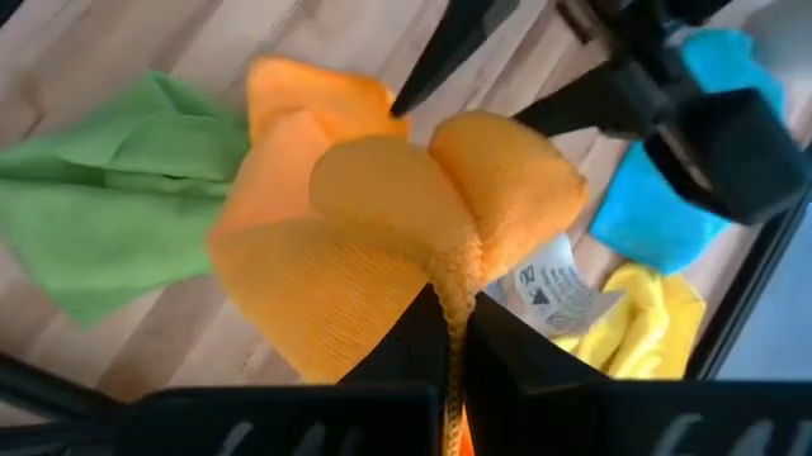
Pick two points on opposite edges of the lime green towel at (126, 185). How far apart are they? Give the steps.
Physical size ≈ 13.3 cm
Opposite edges: (89, 116), (177, 279)
Size in the image = √((177 - 89)² + (279 - 116)²) = 185 px
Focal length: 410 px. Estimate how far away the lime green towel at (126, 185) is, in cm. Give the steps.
Depth = focal length · physical size / size in the image = 410 · 13.3 / 185 = 29.5 cm
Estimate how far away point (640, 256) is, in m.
0.450
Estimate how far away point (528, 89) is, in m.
0.411
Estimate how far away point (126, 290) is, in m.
0.306
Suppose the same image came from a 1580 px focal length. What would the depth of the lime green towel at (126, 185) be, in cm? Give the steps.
Depth = focal length · physical size / size in the image = 1580 · 13.3 / 185 = 113.6 cm
